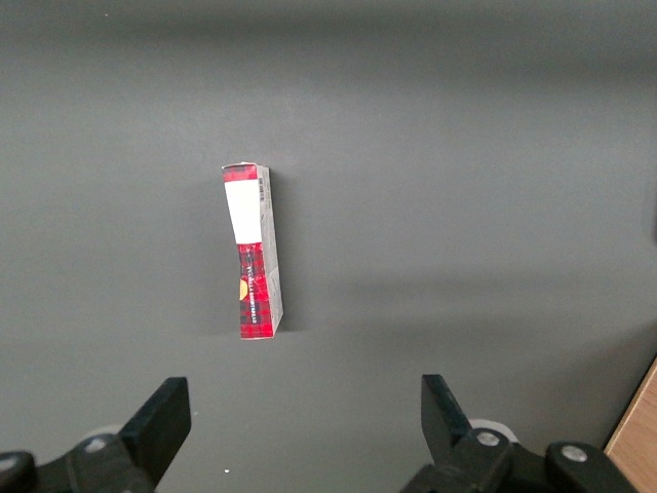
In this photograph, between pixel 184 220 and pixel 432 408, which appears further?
pixel 184 220

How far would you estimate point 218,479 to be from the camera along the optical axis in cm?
61.8

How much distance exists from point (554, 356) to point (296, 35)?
22.27 inches

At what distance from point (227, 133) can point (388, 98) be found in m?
0.21

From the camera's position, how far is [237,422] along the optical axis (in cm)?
59.6

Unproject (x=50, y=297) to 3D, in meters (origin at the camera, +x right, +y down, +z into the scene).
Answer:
(-0.394, 0.064, 0.555)

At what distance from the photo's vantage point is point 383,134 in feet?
1.70

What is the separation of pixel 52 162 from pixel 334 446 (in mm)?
563

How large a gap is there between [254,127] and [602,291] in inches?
20.81

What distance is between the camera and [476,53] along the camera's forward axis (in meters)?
0.50

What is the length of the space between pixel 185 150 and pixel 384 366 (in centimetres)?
40.7

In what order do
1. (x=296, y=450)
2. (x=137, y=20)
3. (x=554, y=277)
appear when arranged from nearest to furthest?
(x=137, y=20) → (x=554, y=277) → (x=296, y=450)

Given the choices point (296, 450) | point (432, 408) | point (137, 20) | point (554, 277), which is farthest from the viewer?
point (296, 450)

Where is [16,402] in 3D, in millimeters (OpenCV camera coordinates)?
(-466, 223, 588)

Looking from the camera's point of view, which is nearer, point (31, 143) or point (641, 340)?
point (31, 143)

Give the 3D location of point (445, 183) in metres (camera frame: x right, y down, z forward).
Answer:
(0.151, -0.091, 0.529)

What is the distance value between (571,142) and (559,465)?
0.54 metres

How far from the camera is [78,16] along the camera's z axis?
49.0cm

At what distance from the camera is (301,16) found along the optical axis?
0.49m

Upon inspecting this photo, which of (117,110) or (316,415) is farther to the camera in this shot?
(316,415)

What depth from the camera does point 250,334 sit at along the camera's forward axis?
18.93 inches

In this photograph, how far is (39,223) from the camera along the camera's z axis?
53.6 cm

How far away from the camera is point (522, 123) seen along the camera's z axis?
1.686ft
